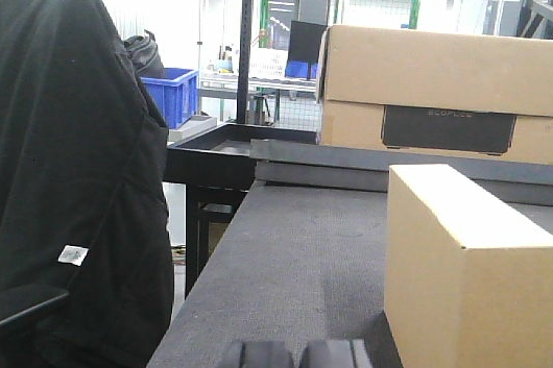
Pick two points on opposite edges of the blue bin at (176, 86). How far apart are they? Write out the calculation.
True size: about 20.9 cm
Endpoints: (166, 68), (192, 115)
Apparent size = sqrt((192 - 166)^2 + (115 - 68)^2) = 54 px
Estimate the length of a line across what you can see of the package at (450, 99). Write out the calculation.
True size: about 22.1 cm
Endpoints: (446, 154), (456, 34)
Apparent size = sqrt((456 - 446)^2 + (154 - 34)^2) = 120 px
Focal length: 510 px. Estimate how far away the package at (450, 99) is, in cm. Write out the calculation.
Depth = focal length * true size / apparent size = 510 * 22.1 / 120 = 93.9 cm
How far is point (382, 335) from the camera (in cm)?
47.3
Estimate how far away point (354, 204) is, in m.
0.920
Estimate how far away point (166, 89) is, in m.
1.724
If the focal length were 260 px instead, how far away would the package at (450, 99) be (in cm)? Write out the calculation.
Depth = focal length * true size / apparent size = 260 * 22.1 / 120 = 47.9 cm
